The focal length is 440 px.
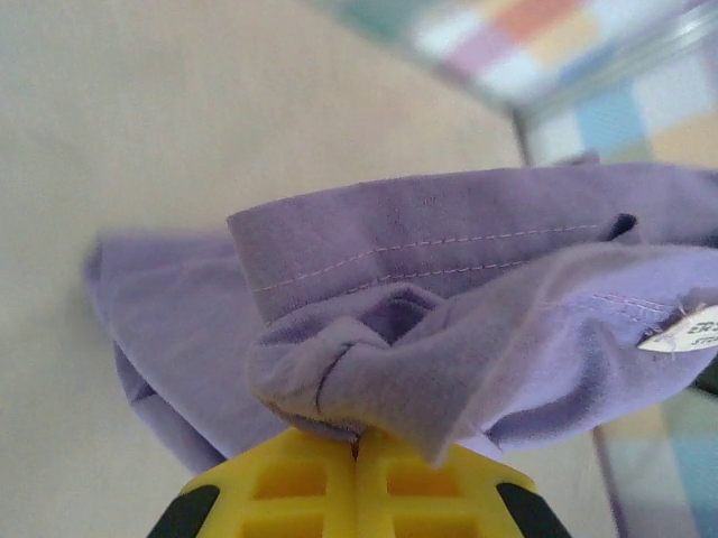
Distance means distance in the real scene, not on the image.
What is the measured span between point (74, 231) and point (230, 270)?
0.087 metres

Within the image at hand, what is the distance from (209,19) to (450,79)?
39.1 centimetres

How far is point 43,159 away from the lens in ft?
0.791

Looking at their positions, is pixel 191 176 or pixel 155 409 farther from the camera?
pixel 191 176

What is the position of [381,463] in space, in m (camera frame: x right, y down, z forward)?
(0.005, 0.030, 0.069)

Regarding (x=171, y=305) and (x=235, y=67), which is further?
(x=235, y=67)

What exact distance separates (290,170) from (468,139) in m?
0.341

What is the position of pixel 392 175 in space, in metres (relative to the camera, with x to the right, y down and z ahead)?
(0.042, -0.100, 0.464)

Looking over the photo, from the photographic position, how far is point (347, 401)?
68 mm

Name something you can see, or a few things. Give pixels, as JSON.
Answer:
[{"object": "white label", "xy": [684, 332]}, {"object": "t-shirt", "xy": [449, 291]}]

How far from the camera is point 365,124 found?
454 millimetres

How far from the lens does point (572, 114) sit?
73.7cm

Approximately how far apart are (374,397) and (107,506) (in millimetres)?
222

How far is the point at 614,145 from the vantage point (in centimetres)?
69.0

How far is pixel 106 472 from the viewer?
0.731ft

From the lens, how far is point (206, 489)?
0.204ft

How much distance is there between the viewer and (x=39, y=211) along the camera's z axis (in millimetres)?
234
